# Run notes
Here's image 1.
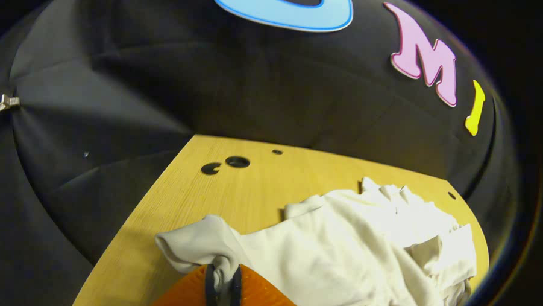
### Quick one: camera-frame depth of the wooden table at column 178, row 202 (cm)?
26.3 cm or so.

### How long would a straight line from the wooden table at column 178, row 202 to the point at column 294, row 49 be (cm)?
39.9 cm

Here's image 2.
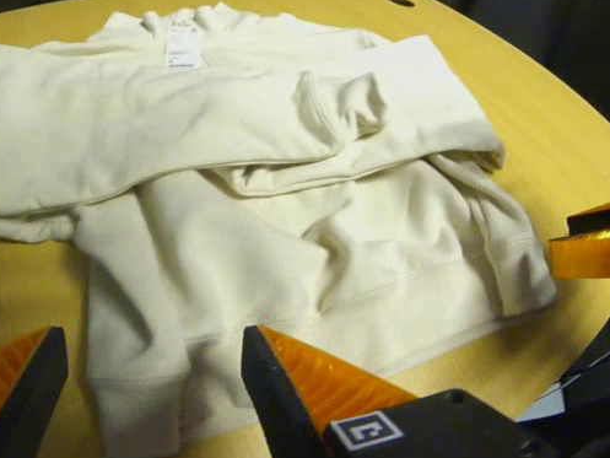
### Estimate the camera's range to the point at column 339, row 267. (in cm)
Its depth is about 22.5 cm.

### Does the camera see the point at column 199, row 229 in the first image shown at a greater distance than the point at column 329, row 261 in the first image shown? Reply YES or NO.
NO.

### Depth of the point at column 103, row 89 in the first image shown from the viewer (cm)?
Somewhere near 31.1 cm.

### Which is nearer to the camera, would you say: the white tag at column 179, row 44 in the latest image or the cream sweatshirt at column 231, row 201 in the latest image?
It looks like the cream sweatshirt is nearer.

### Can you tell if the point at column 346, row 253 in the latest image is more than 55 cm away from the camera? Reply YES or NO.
NO.

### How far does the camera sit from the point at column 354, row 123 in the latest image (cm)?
The depth is 28.0 cm.

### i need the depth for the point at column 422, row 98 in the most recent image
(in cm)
33.6 cm.

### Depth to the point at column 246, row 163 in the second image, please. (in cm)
24.6 cm or so.

